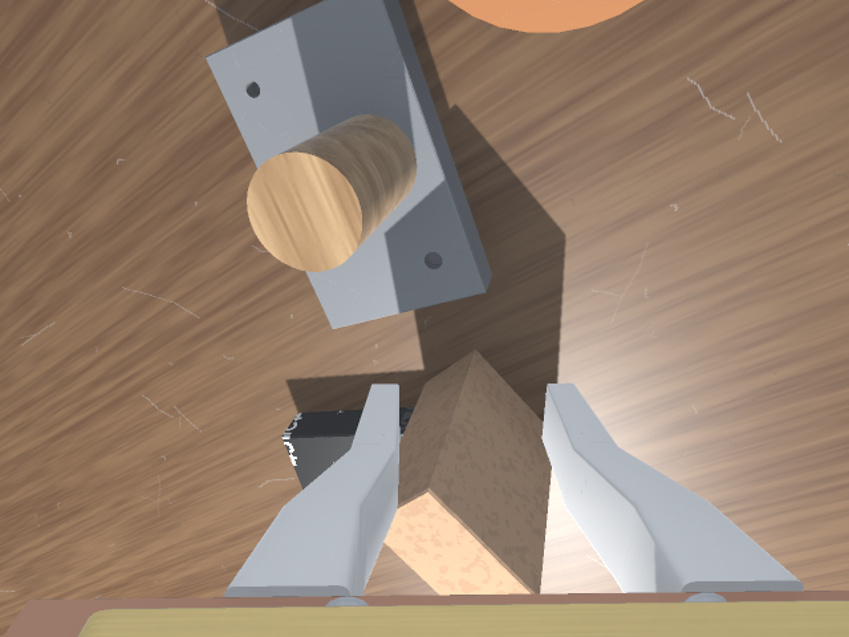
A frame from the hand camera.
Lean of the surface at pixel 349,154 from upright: 0°
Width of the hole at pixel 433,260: 7 mm
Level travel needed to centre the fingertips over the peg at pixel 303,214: 58 mm
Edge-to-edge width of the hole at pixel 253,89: 5 mm
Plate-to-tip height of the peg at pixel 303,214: 57 mm
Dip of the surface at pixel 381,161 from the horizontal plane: 90°
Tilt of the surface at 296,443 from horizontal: 3°
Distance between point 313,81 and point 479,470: 142 mm
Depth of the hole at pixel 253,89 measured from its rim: 8 mm
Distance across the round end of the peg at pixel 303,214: 33 mm
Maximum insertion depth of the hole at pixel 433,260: 5 mm
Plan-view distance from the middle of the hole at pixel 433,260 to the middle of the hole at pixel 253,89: 86 mm
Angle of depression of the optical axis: 59°
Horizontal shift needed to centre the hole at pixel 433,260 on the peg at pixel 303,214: 41 mm
